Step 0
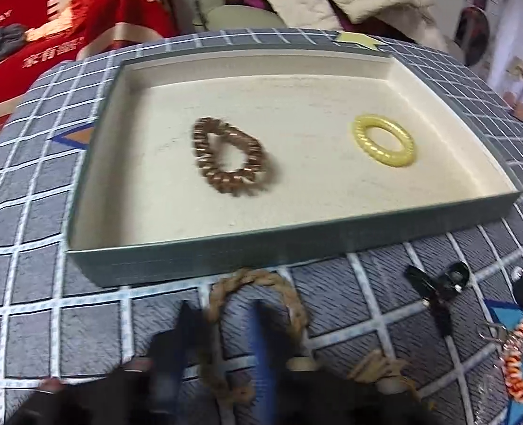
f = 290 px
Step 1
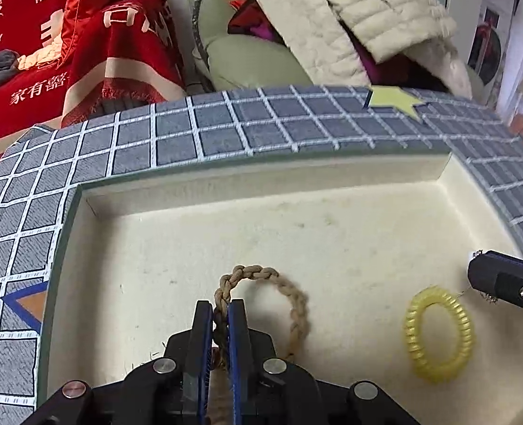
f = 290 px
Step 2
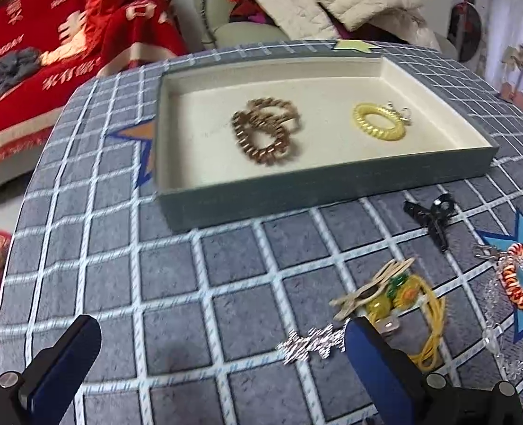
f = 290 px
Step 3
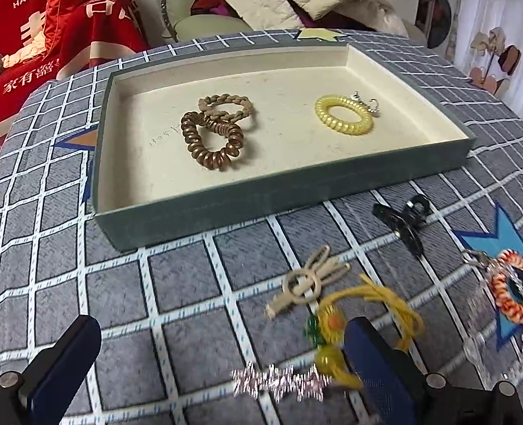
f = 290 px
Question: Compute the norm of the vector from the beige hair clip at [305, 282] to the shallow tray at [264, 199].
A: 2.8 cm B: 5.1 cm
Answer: B

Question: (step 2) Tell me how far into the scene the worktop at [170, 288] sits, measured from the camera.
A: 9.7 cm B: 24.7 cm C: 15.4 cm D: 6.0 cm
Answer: C

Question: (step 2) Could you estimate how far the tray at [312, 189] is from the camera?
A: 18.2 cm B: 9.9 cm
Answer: A

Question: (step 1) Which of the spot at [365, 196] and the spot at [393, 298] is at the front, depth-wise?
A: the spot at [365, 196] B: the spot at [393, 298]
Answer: B

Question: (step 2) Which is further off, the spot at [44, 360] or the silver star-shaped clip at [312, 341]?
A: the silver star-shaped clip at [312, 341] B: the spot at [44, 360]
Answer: A

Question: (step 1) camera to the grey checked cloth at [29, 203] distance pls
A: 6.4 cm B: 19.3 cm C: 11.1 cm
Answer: B

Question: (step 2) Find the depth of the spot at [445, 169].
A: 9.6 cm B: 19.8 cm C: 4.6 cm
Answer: B

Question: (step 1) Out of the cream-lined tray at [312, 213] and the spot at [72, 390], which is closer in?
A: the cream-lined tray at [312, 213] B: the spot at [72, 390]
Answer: B

